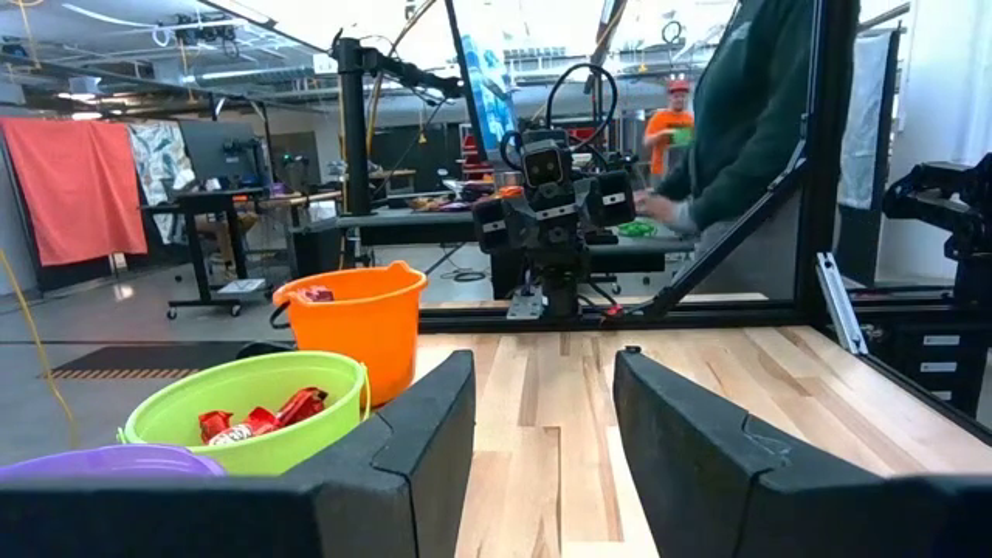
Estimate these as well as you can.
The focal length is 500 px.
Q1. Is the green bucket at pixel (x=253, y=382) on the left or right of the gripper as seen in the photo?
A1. Left

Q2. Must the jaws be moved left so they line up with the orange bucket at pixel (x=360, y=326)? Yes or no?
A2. Yes

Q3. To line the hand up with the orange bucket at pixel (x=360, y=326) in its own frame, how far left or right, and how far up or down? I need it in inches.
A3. Left 6.0 inches and down 6.1 inches

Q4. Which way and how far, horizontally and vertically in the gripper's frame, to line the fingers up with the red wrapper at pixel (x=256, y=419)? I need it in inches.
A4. Left 7.5 inches and down 6.4 inches

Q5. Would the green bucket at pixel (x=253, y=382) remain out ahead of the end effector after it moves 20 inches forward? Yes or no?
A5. No

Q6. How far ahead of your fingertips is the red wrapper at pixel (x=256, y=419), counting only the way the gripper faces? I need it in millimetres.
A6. 213 millimetres

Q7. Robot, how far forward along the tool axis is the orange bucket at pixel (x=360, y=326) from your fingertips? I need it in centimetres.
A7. 36.0 centimetres

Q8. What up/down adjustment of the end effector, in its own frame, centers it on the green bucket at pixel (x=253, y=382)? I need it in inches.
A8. Down 6.1 inches

